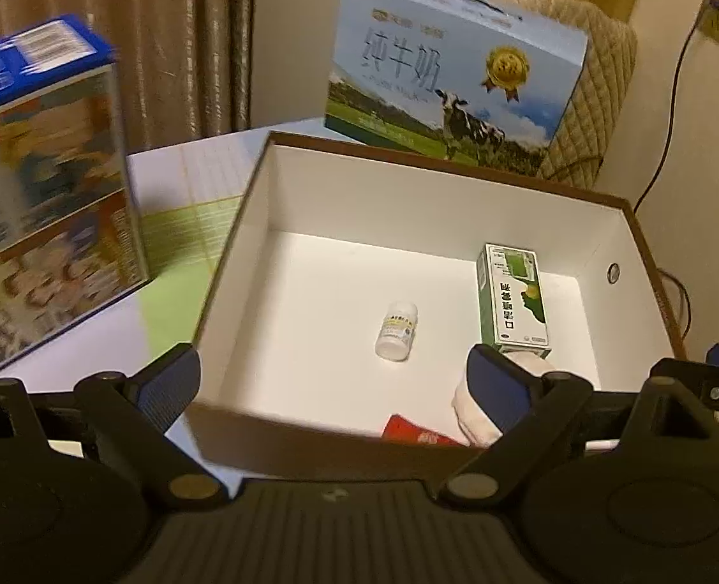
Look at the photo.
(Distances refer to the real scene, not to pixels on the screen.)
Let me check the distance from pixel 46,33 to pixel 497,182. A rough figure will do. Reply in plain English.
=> It's about 0.38 meters.
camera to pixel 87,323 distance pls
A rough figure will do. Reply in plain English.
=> Depth: 0.37 meters.
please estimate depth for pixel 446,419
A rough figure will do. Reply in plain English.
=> It's 0.38 meters away.
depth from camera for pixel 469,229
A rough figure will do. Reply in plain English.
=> I'd estimate 0.45 meters.
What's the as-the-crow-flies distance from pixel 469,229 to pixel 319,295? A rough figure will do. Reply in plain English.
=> 0.16 meters
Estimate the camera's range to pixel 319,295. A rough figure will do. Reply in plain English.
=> Its depth is about 0.43 meters.
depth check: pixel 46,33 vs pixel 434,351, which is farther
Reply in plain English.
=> That's pixel 434,351.
